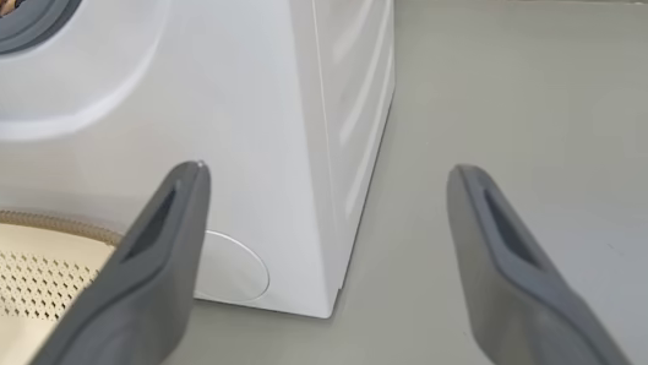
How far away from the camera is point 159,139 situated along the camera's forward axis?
0.461 meters

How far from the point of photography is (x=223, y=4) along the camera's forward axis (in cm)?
36.6

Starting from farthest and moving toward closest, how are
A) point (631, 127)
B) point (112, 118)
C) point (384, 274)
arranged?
point (631, 127) → point (384, 274) → point (112, 118)

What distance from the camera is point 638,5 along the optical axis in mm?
993

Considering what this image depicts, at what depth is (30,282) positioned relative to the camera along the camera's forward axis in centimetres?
59.1

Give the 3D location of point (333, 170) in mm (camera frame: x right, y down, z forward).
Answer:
(9, -11, 525)

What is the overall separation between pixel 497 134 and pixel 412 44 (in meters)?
0.264

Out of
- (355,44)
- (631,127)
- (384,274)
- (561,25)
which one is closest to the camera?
(355,44)

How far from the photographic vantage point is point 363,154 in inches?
25.58

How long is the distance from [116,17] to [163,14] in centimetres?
5.0

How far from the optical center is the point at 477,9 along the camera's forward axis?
3.435 feet

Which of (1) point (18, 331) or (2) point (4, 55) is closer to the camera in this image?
(2) point (4, 55)

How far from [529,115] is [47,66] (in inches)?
23.67

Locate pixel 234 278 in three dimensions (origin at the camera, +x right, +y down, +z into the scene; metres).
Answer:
(-0.080, 0.085, 0.559)

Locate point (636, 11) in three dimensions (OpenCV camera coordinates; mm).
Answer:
(527, -285, 978)

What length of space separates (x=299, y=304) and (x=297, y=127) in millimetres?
203

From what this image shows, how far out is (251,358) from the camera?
574 millimetres

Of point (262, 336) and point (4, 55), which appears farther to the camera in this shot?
point (262, 336)

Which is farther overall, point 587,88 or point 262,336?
point 587,88

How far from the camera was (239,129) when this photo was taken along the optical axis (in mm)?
435

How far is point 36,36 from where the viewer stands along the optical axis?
1.449 ft

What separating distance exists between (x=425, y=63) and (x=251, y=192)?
0.534 m

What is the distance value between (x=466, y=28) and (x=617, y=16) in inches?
9.86
